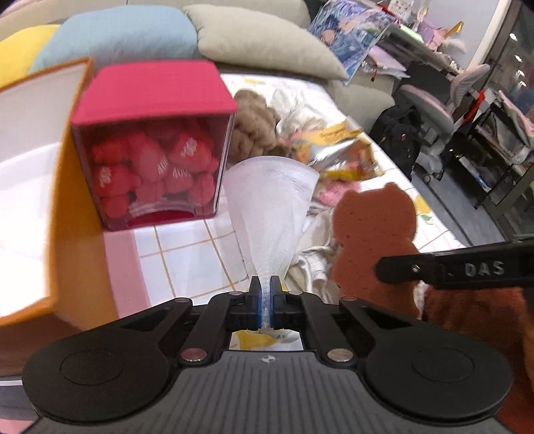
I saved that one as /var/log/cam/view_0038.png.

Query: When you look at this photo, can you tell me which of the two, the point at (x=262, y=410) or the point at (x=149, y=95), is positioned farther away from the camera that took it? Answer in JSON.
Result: {"value": "point at (x=149, y=95)"}
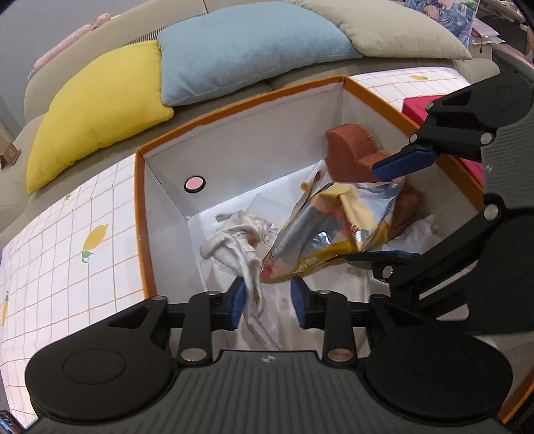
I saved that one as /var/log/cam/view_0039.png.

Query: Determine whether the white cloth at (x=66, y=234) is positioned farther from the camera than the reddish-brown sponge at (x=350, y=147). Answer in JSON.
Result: {"value": true}
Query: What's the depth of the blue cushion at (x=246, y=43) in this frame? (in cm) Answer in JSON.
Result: {"value_cm": 38.8}
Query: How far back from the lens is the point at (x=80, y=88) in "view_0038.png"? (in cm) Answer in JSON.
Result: {"value_cm": 13.9}
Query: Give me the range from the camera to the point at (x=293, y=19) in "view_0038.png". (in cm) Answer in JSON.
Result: {"value_cm": 104.7}
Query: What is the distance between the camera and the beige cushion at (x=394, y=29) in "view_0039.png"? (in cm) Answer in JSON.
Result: {"value_cm": 39.3}
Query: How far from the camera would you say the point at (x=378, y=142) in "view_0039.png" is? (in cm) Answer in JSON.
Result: {"value_cm": 20.8}
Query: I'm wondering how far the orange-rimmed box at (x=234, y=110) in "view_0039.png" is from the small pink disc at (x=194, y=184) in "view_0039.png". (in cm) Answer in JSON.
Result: {"value_cm": 8.8}
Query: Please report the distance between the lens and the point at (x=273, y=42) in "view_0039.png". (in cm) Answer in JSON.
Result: {"value_cm": 38.9}
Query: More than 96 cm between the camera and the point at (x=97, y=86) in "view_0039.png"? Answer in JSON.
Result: {"value": false}
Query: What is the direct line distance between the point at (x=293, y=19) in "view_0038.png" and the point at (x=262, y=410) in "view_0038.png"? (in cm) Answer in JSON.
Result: {"value_cm": 155.9}
